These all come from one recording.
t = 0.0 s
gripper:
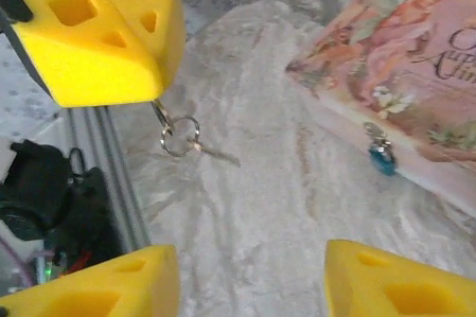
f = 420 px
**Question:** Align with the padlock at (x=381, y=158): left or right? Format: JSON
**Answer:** {"result": "right"}

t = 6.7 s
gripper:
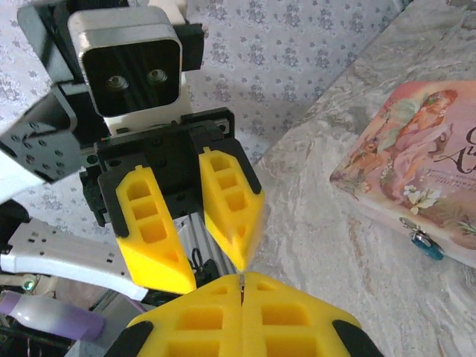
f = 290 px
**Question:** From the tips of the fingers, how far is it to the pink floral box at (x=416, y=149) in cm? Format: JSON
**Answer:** {"result_cm": 31.2}

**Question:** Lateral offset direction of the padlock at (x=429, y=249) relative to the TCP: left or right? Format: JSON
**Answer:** {"result": "right"}

